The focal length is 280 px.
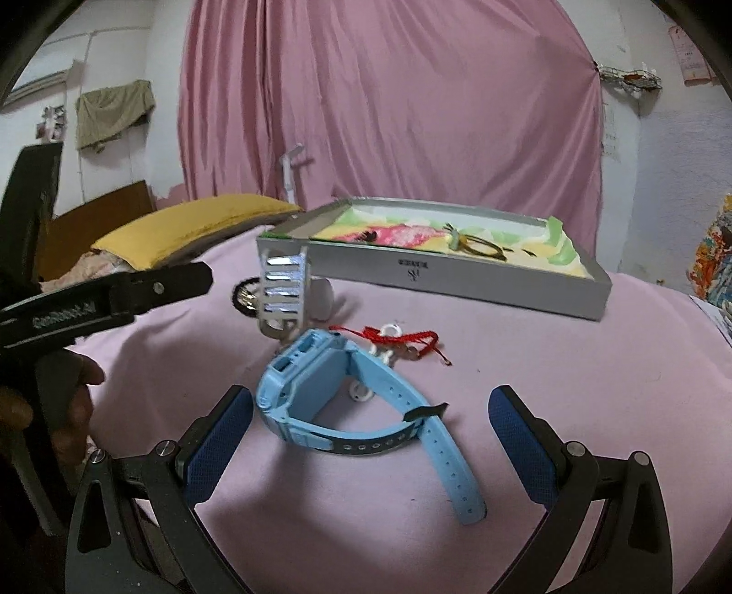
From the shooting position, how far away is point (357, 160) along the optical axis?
1200 millimetres

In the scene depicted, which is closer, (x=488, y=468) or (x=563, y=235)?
(x=488, y=468)

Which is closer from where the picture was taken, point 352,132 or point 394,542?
point 394,542

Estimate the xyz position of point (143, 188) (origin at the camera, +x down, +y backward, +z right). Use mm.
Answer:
(-1106, -1784, -2064)

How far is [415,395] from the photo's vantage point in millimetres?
118

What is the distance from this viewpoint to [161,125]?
1468 millimetres

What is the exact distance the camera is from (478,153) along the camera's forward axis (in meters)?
0.989

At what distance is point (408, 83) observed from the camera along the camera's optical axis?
91.5 cm

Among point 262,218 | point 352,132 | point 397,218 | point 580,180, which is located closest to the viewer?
point 397,218

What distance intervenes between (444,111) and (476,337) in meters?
1.167

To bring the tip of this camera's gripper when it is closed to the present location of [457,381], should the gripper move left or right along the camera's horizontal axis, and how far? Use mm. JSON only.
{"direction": "right", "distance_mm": 50}

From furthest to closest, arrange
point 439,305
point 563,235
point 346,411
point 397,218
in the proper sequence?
1. point 397,218
2. point 563,235
3. point 439,305
4. point 346,411

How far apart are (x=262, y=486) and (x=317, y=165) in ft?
4.762

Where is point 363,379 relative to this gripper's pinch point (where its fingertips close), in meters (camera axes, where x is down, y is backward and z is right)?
(-0.001, -0.012, -0.004)

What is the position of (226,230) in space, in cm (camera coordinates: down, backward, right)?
(-20.5, -64.8, -37.2)

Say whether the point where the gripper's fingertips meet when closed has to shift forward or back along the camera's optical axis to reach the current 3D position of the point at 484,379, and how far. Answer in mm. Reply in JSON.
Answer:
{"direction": "forward", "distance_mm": 23}

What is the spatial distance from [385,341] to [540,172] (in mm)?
1193

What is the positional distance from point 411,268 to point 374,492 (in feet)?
0.552

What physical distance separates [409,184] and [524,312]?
1.131 meters

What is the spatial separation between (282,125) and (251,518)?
159.7 cm

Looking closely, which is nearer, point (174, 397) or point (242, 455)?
point (242, 455)

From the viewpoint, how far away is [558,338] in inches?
6.95

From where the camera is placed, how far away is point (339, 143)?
46.33 inches

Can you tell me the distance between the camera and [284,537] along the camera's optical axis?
0.261ft

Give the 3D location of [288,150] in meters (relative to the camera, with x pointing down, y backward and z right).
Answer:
(-0.845, -1.279, -0.426)

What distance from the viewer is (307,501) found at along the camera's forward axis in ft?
0.311

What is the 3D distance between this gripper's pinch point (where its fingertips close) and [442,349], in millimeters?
66
